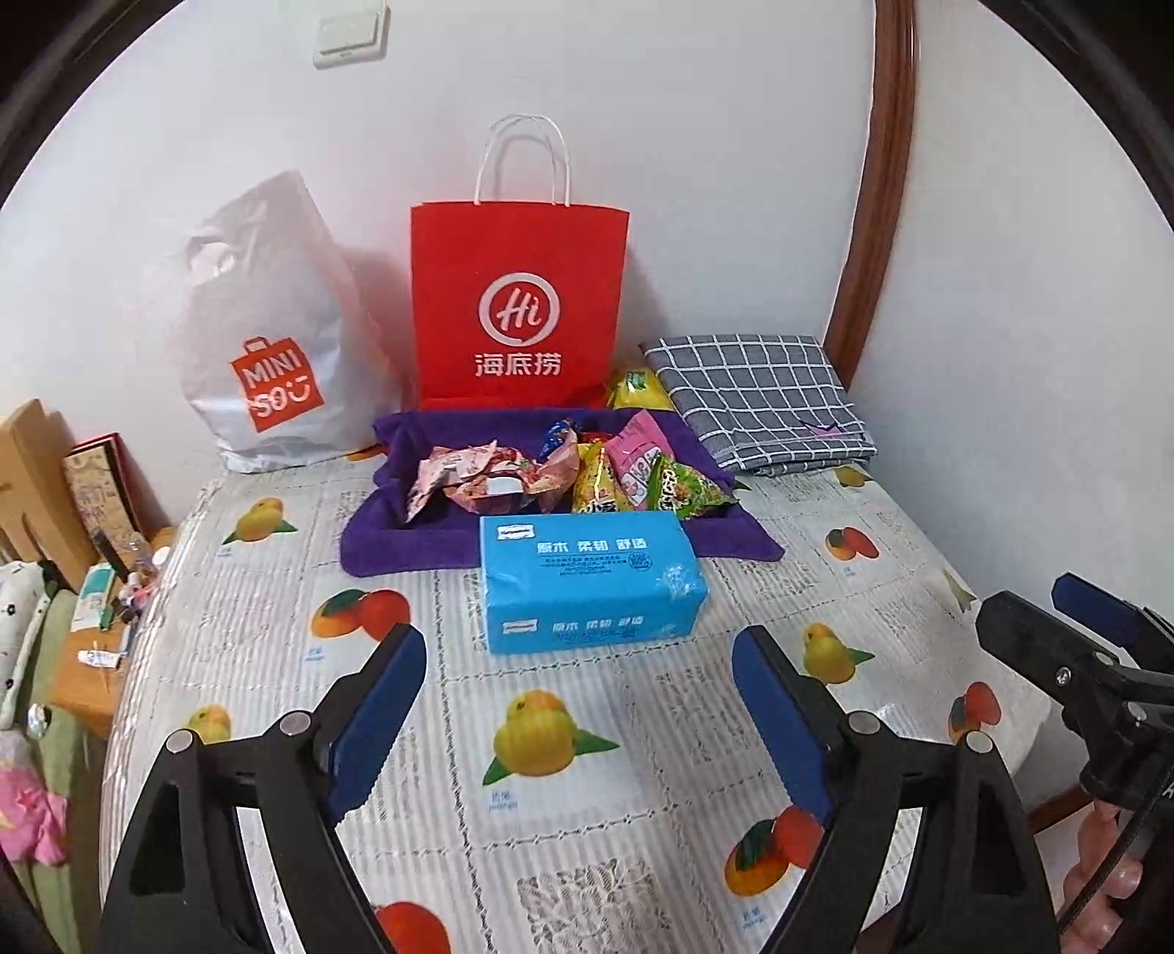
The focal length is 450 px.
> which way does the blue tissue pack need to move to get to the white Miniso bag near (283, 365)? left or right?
Left.
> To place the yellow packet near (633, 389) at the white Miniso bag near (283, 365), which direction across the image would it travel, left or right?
Left.
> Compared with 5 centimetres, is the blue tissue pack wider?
Yes.
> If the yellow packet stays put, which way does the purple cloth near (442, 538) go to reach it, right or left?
Right.
